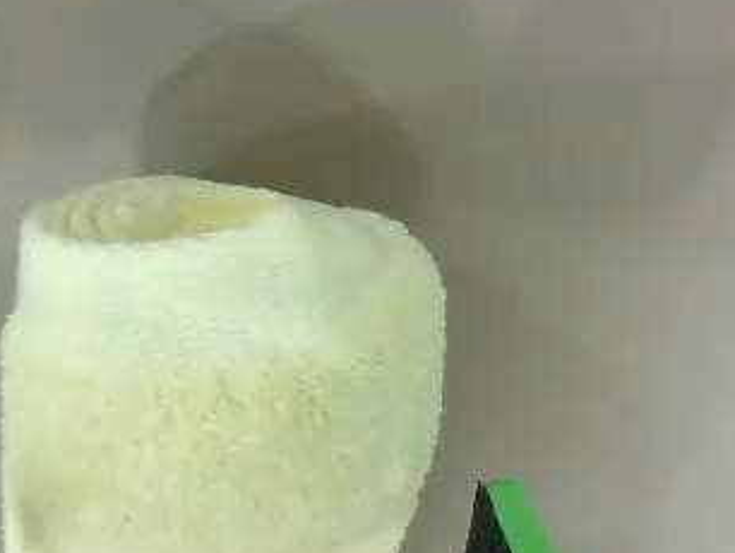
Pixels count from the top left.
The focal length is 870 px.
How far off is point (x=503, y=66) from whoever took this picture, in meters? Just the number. 0.17
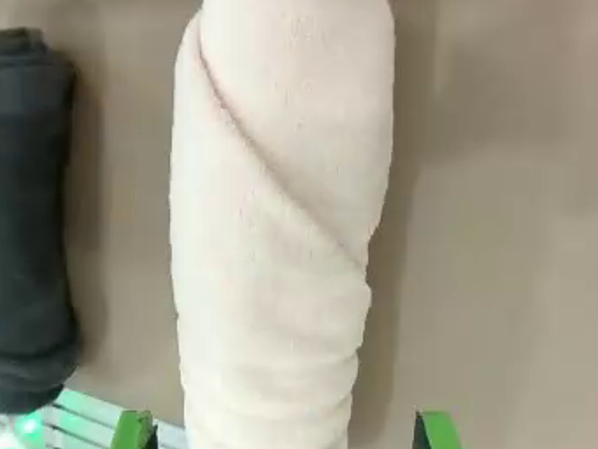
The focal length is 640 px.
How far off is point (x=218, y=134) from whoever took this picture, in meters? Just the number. 0.19
